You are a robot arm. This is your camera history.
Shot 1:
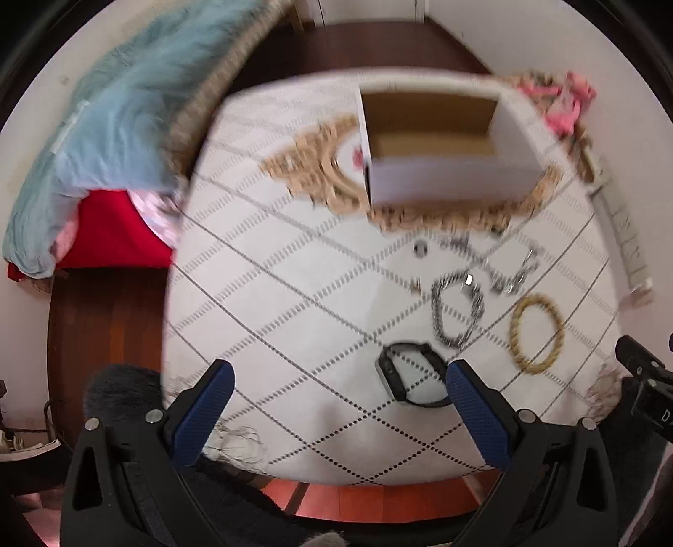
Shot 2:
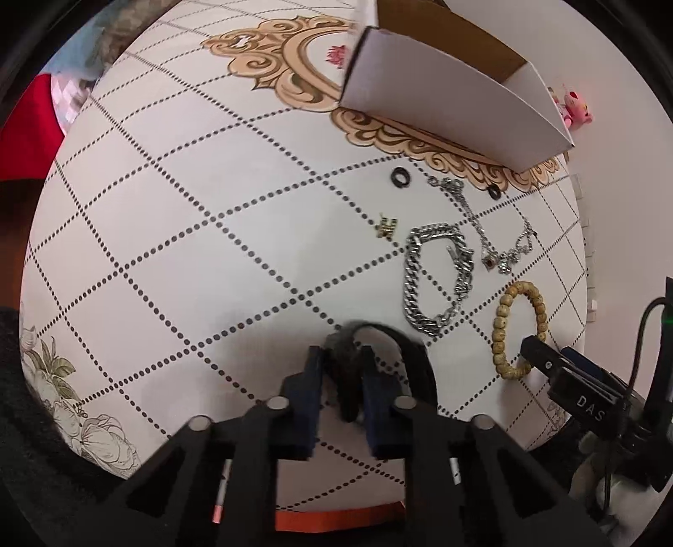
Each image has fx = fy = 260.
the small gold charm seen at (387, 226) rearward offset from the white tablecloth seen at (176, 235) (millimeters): 28
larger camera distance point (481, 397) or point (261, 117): point (481, 397)
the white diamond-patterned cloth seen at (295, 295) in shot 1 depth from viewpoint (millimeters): 242
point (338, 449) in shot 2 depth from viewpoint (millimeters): 127
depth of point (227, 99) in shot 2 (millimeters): 128
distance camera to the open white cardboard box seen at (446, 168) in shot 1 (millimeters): 198
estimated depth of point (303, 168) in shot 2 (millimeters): 136
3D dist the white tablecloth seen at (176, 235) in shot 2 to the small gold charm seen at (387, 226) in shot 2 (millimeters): 119
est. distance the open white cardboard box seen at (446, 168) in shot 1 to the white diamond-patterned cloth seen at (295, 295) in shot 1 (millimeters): 182
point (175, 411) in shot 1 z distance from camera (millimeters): 67
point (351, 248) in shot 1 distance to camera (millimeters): 247
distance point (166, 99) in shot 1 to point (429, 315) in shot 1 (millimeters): 558
